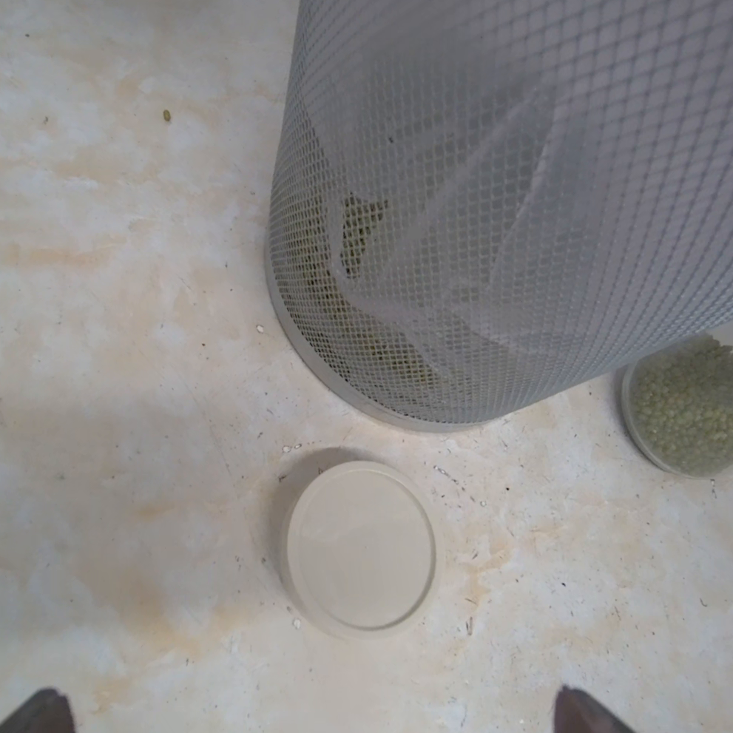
The estimated width of the beige lid is 78 mm.
